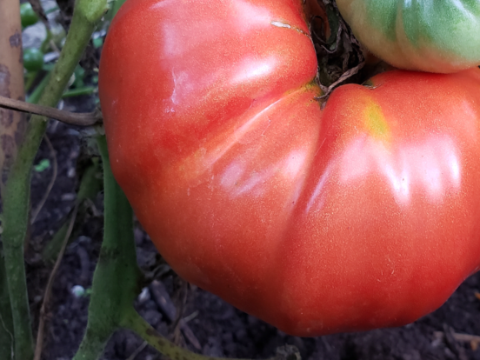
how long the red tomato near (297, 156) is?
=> Measured end to end, the red tomato near (297, 156) is approximately 12.1 cm.
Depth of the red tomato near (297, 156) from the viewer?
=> Judging by eye, the red tomato near (297, 156) is 20.6 cm from the camera.
